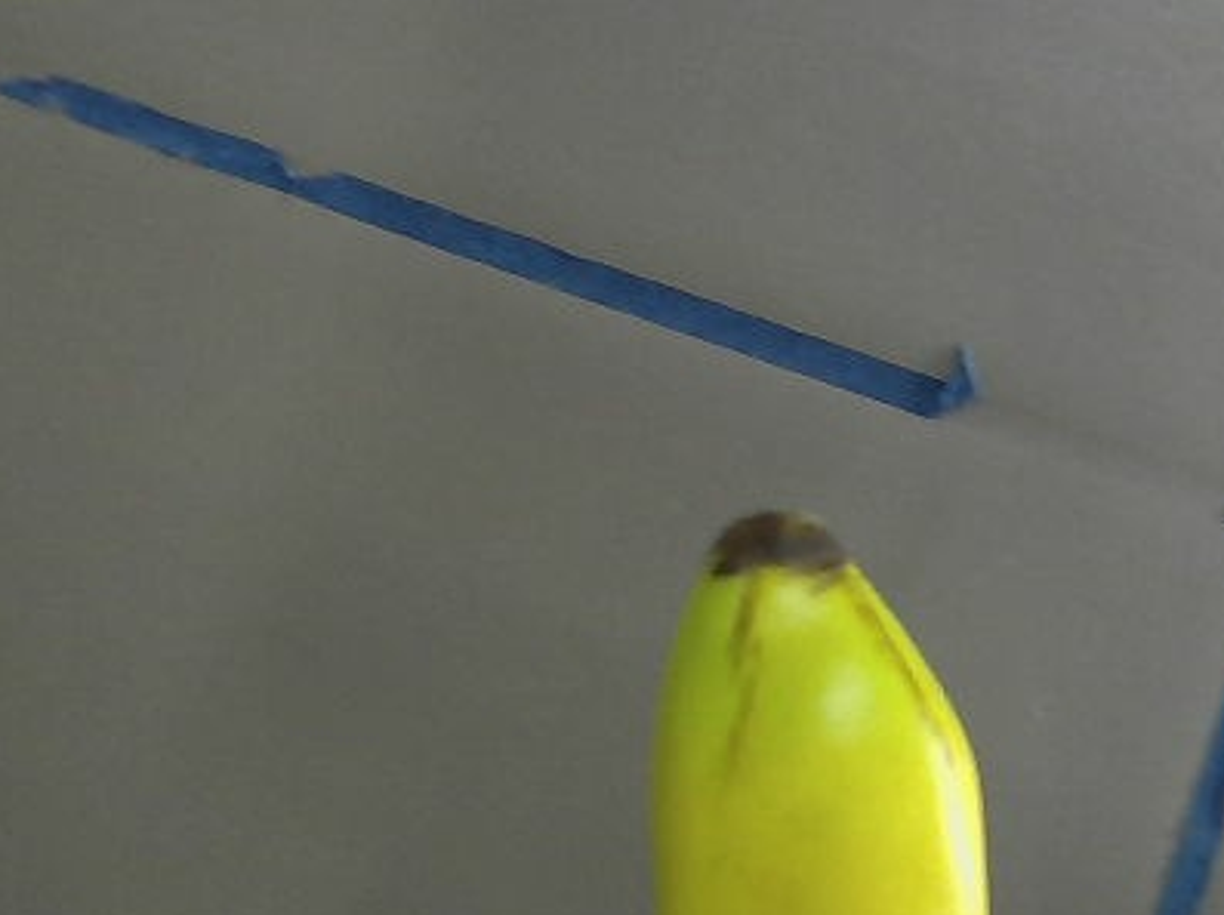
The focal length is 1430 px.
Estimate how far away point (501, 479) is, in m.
0.360
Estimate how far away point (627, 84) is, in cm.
36.3
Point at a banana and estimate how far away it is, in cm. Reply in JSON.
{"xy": [818, 827], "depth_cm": 11.4}
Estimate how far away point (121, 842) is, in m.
0.360
